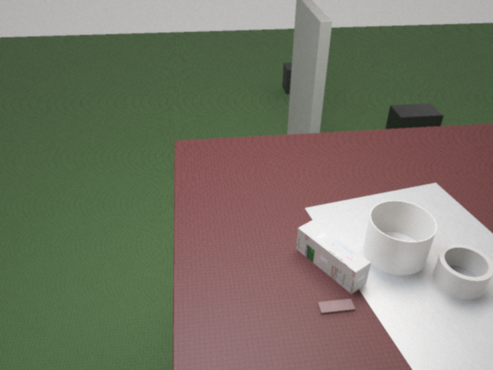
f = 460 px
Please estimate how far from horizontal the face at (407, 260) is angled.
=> 90 degrees
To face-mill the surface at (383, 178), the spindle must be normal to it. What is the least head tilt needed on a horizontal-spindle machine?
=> 90 degrees
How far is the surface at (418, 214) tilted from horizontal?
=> 90 degrees
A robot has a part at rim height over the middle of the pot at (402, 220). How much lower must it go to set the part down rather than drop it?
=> 8.2 centimeters
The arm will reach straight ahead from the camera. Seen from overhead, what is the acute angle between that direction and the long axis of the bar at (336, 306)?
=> 82 degrees
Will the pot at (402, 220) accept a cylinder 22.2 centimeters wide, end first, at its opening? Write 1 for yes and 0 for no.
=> 0
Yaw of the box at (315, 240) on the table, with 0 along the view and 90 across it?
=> 38 degrees
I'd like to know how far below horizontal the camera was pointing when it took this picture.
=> 35 degrees
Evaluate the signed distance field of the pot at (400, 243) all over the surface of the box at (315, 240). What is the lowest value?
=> 4.9 centimeters
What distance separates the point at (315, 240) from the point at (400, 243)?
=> 15.4 centimeters
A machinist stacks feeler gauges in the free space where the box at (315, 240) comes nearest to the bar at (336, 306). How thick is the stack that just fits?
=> 1.5 centimeters
